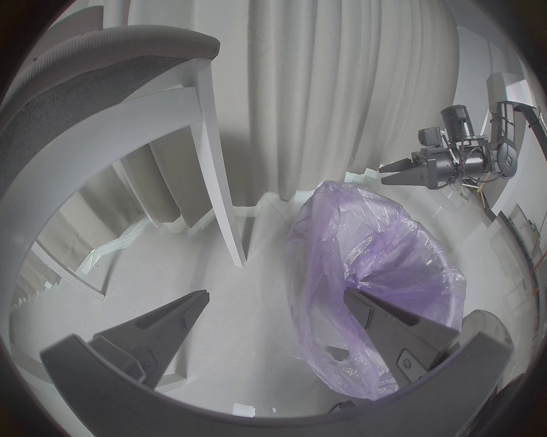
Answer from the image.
Comparing the point at x=202, y=255 and the point at x=283, y=115, the smaller distance from the camera belongs to the point at x=283, y=115.
The point at x=271, y=189 and the point at x=208, y=242 differ in depth, and the closer of them is the point at x=208, y=242.
The 3D distance between the point at x=202, y=346 and the point at x=283, y=115 comes to 0.608 m.
